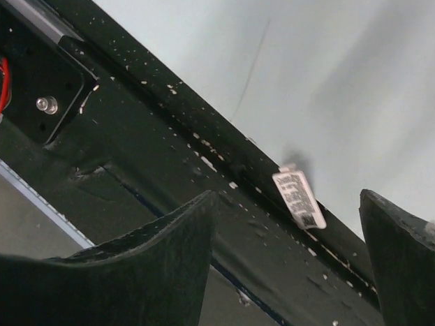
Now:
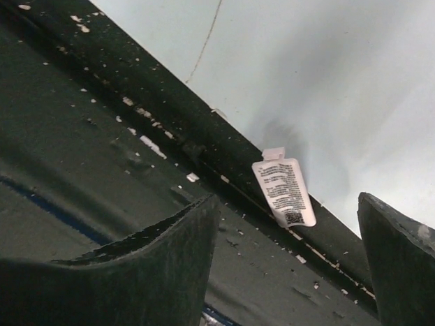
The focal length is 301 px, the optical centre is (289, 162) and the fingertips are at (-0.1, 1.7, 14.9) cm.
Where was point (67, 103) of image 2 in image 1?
[161, 137]
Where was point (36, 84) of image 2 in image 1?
[146, 126]
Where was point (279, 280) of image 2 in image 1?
[295, 269]
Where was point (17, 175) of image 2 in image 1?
[130, 182]
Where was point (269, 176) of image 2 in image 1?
[285, 184]
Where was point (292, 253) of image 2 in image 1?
[305, 247]
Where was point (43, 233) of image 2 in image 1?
[141, 220]
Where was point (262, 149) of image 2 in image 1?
[280, 165]
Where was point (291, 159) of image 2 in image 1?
[299, 171]
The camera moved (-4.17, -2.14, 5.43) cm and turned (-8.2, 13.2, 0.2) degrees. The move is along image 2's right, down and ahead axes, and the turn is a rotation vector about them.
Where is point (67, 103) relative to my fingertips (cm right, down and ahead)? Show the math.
Same point in image 1: (161, 137)
Lens distortion: small
Corrected for the turn = (161, 137) rotated by (8.2, -13.2, -0.2) degrees = (63, 86)
Parallax in y = 86 - 103 = -17 px
Pixels from centre = 86 - 162 = -76 px
Depth = (focal length * move down - pixels from centre * move ahead) / parallax = (301 * (-2.14) - (-76) * 5.43) / (-17) = (-644.14 - (-412.68)) / (-17) = -231.46 / (-17) = 13.6 cm
Right of the camera ≈ -10.2 cm
Down from the camera ≈ -2.7 cm
Offset = (right, down, depth) - fingertips = (-10.2, -2.7, 13.6) - (-0.1, 1.7, 14.9) = (-10.1, -4.4, -1.3) cm
If I closed now, would that point be between the fingertips? no
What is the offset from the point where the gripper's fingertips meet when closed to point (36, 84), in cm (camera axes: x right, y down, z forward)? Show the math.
Same point in image 1: (146, 126)
Lens distortion: small
Corrected for the turn = (146, 126) rotated by (8.2, -13.2, -0.2) degrees = (42, 72)
Parallax in y = 72 - 84 = -12 px
Pixels from centre = 72 - 162 = -90 px
Depth = (focal length * move down - pixels from centre * move ahead) / parallax = (301 * (-2.14) - (-90) * 5.43) / (-12) = (-644.14 - (-488.7)) / (-12) = -155.44 / (-12) = 13.0 cm
Right of the camera ≈ -11.1 cm
Down from the camera ≈ -3.4 cm
Offset = (right, down, depth) - fingertips = (-11.1, -3.4, 13.0) - (-0.1, 1.7, 14.9) = (-11.0, -5.1, -1.9) cm
If I closed now, would that point be between the fingertips? no
